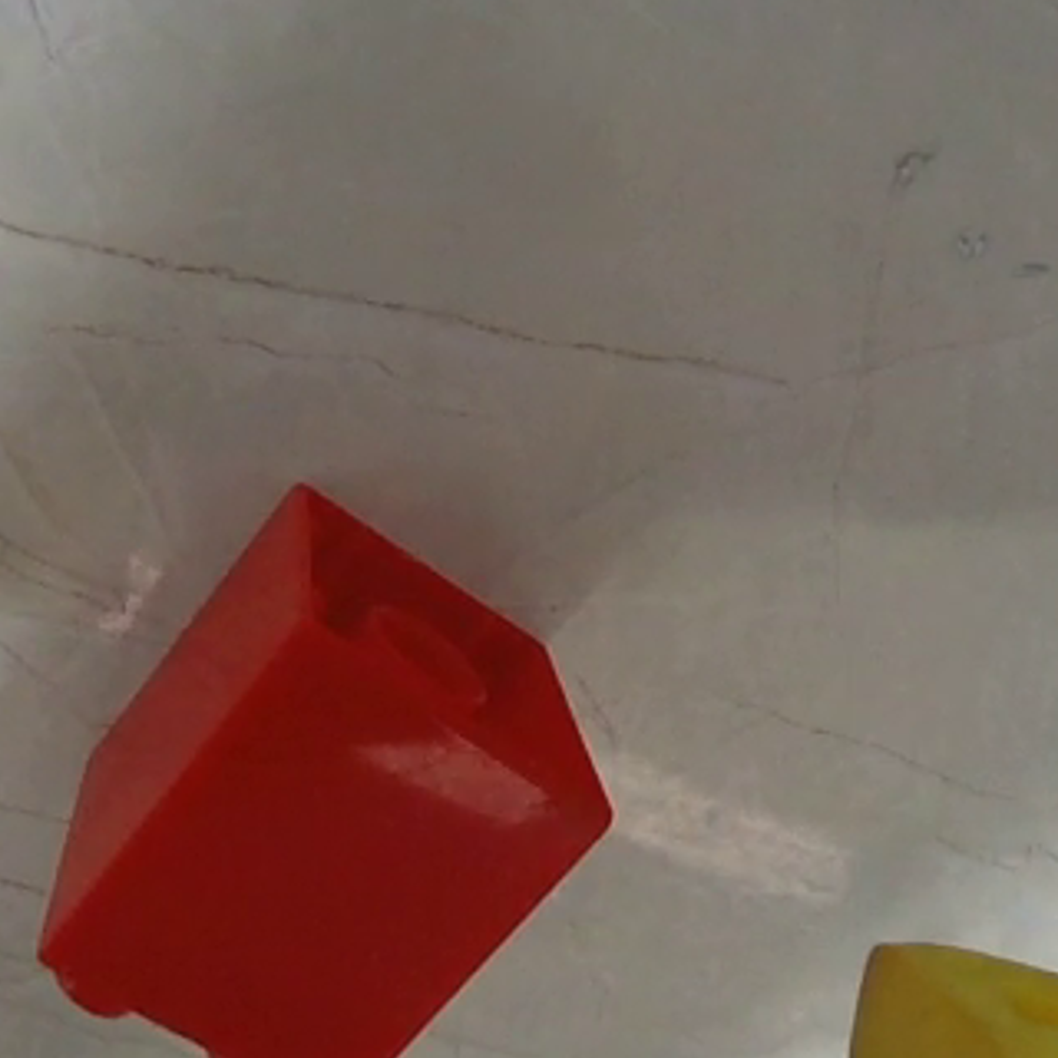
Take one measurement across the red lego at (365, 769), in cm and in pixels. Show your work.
True span: about 4.8 cm
Edges: (170, 1030), (485, 609)
Span in pixels = sqrt((485 - 170)^2 + (1030 - 609)^2) = 526 px
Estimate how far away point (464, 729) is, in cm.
10.2
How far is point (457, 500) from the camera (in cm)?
12.8
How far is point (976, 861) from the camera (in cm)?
14.8
